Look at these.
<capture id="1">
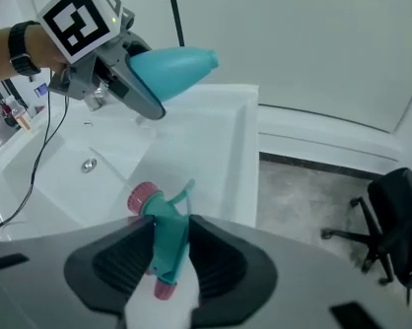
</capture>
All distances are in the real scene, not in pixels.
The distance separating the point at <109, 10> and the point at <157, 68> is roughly 9 centimeters.
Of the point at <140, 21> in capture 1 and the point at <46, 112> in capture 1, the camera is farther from the point at <140, 21> in capture 1.
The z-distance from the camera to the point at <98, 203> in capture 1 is 37 centimeters.
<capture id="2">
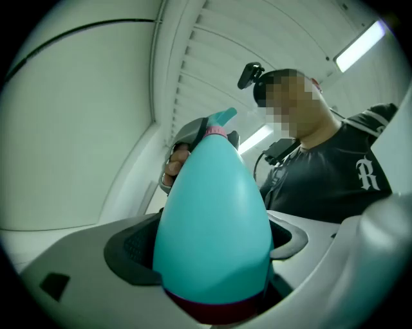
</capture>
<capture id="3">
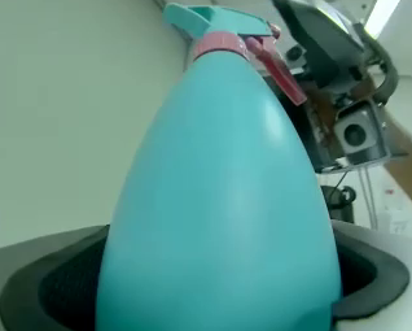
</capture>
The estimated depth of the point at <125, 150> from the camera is 141 centimeters.
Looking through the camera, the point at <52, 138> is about 87 centimeters away.
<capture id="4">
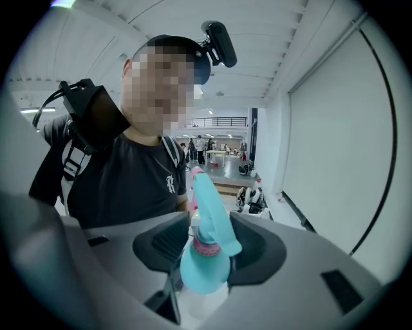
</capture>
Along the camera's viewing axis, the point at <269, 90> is 180 centimeters out.
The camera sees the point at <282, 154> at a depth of 175 centimeters.
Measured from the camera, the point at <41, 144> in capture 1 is 42 centimeters away.
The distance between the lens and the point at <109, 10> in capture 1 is 7 centimeters.
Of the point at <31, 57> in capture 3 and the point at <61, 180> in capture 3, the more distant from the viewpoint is the point at <61, 180> in capture 3.
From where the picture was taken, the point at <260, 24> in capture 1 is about 64 centimeters away.
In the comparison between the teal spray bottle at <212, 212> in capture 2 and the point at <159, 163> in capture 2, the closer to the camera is the teal spray bottle at <212, 212> in capture 2.
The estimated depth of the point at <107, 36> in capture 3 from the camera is 103 centimeters.
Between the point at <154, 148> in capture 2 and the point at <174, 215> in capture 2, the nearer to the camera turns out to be the point at <174, 215> in capture 2.
